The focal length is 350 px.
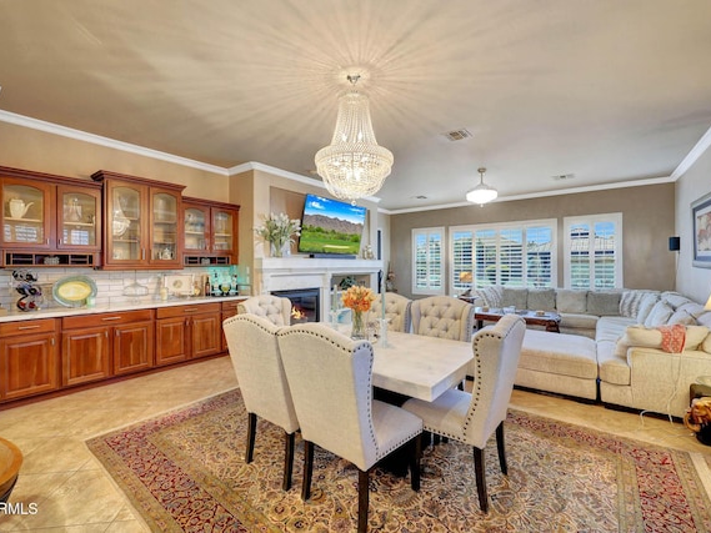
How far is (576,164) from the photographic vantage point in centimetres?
506

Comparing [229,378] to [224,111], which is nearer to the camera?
[224,111]

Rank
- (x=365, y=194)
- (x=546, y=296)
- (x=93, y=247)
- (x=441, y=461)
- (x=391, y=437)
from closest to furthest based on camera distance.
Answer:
1. (x=391, y=437)
2. (x=441, y=461)
3. (x=365, y=194)
4. (x=93, y=247)
5. (x=546, y=296)

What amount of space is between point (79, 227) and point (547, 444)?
4816 mm

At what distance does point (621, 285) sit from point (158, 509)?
7.25 meters

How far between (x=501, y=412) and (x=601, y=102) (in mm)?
2828

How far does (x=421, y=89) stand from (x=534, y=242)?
532 centimetres

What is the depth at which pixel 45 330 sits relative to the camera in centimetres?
326

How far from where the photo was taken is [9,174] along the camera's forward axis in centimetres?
320

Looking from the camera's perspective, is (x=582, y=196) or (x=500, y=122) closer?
(x=500, y=122)

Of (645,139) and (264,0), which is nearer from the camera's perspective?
(264,0)

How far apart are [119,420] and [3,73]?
2.87 meters

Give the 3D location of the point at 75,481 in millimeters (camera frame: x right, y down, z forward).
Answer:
(-1740, 1334, 2153)

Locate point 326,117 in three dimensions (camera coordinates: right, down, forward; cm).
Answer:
(-28, -144, 340)

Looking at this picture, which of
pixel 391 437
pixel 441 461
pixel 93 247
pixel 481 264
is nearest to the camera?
pixel 391 437

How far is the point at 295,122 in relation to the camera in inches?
138

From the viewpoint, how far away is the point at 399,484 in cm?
216

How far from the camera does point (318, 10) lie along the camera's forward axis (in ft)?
6.55

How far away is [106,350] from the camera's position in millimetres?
3682

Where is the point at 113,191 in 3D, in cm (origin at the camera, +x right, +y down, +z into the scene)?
(-270, -84, 387)

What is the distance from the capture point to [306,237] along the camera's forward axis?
5573 millimetres

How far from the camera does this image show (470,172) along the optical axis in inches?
214

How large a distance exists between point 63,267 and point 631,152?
6873 millimetres
